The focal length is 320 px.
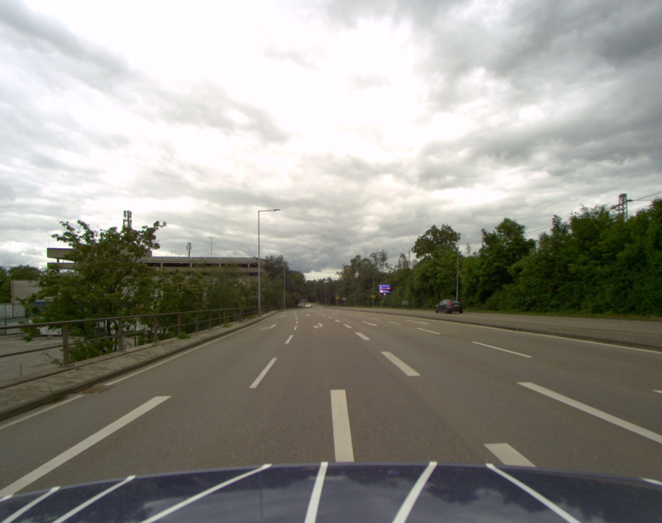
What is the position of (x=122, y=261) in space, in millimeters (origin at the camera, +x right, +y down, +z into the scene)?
(-10227, 66, 15665)

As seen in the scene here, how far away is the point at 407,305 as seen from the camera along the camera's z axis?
191ft

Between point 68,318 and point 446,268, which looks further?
point 446,268

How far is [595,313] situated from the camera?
2183cm

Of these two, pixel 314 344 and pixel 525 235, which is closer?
pixel 314 344

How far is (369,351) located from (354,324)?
1094 centimetres

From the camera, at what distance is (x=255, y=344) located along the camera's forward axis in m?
12.4

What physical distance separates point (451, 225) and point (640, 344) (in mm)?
45008

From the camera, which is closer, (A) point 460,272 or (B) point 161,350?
(B) point 161,350

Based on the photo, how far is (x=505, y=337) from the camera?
1241 cm

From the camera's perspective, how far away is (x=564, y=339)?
1120 centimetres

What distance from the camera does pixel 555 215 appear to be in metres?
26.7

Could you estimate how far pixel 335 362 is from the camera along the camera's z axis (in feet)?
27.5

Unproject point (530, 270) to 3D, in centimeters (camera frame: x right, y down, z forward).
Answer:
(1680, 90, 2770)

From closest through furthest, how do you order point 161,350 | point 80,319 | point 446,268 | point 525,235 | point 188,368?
point 188,368, point 161,350, point 80,319, point 525,235, point 446,268

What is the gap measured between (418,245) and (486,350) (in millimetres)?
45891

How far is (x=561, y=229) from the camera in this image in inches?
1049

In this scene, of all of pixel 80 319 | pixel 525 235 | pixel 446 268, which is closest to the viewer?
pixel 80 319

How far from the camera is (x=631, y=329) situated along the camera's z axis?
46.4 feet

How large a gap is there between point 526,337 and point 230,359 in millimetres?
10924

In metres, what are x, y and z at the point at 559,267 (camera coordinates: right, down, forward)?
(17.36, 0.59, 25.03)

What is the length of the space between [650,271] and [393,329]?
49.2 ft

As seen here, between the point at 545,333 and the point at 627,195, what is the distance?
2708 cm
